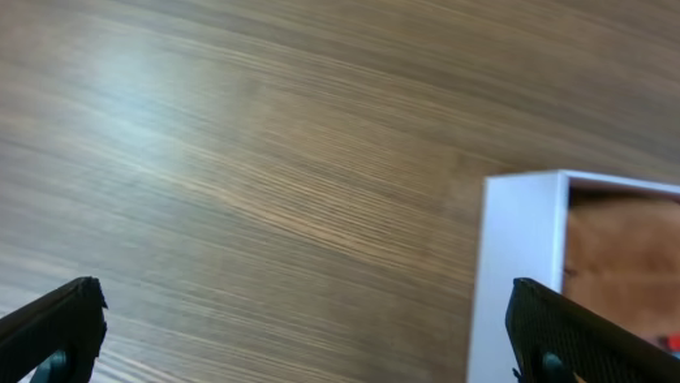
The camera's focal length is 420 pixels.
The approach-axis offset between the TCP and the brown plush at pixel <644, 267> is 4.7 inches.
For alignment with the brown plush at pixel <644, 267>, the direction of travel is right.
